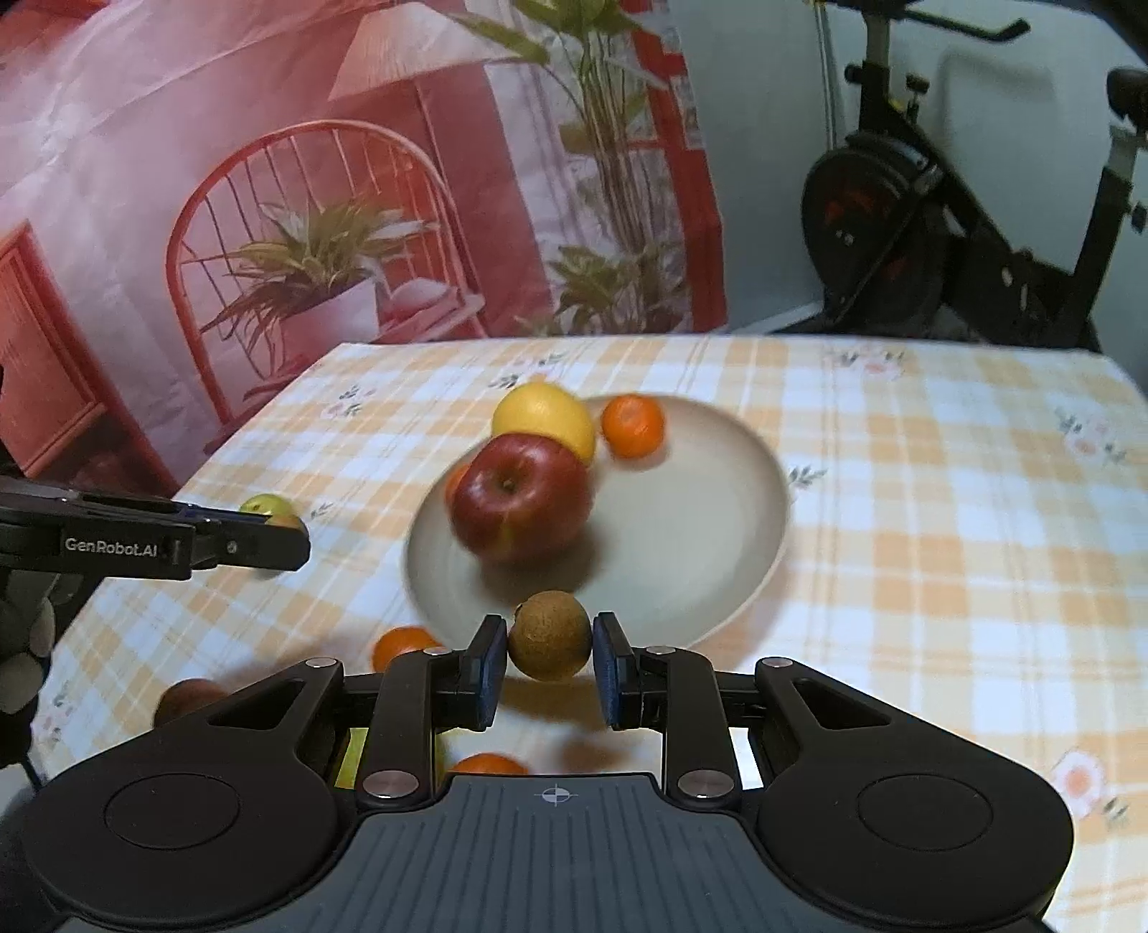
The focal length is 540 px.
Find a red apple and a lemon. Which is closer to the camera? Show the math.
Red apple: at (524, 497), depth: about 23.2 cm
Lemon: at (544, 410), depth: about 28.8 cm
Depths: 23.2 < 28.8
Closer to the camera: red apple
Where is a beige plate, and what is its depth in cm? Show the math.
Location: (683, 539)
Edges: (419, 613), (786, 481)
Size in pixels = sqrt((786 - 419)^2 + (613 - 481)^2) = 390 px
Actual size: about 18.6 cm
Distance from the camera = focal length * actual size / size in pixels = 540 * 18.6 / 390 = 25.8 cm
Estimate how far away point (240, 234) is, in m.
0.542
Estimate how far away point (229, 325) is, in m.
0.595
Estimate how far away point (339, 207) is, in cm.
59.4
